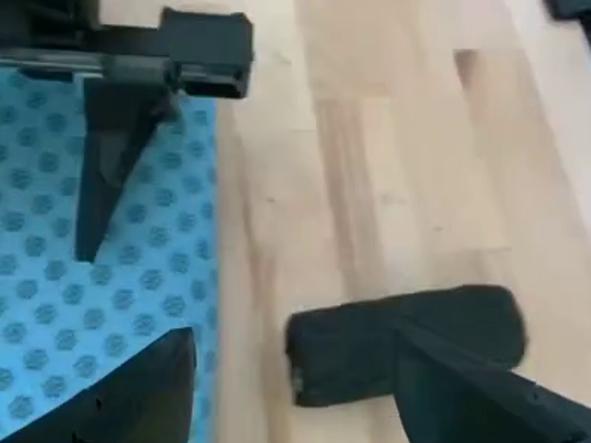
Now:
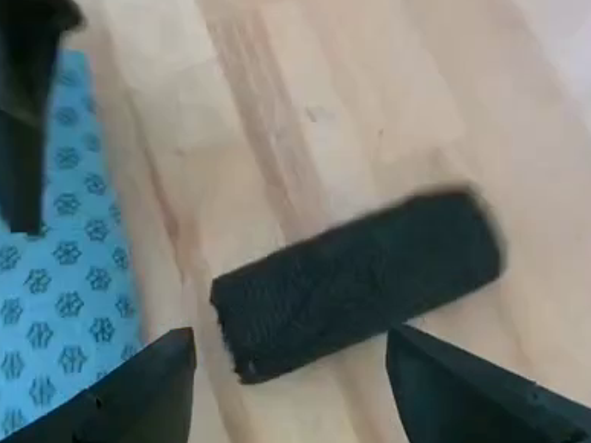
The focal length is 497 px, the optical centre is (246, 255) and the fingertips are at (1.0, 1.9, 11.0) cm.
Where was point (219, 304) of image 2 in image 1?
[289, 337]
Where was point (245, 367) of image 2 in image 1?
[307, 392]
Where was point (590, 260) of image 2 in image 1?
[586, 371]
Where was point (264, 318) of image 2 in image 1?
[325, 356]
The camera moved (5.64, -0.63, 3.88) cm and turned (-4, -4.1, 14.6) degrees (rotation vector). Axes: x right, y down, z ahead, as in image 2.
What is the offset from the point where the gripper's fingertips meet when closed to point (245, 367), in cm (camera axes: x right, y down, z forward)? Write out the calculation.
In image 1: (307, 392)
Lens distortion: small
Without the rotation = (307, 392) rotated by (4, 4.1, -14.6) degrees = (370, 333)
Parallax in x = 370 - 245 = 125 px
Pixels from centre = 370 - 246 = 124 px
Depth = (focal length * move right - pixels from centre * move ahead) / parallax = (497 * 5.64 - 124 * 3.88) / 125 = (2803.08 - 481.12) / 125 = 2321.96 / 125 = 18.6 cm
Right of the camera = (x - centre x) * depth / focal length = (245 - 246) * 18.6 / 497 = 0.0 cm
Down from the camera = (y - centre y) * depth / focal length = (367 - 255) * 18.6 / 497 = 4.2 cm
Offset = (right, down, depth) - fingertips = (0.0, 4.2, 18.6) - (1.0, 1.9, 11.0) = (-1.0, 2.3, 7.6) cm
If I closed now, would that point be between the fingertips? no
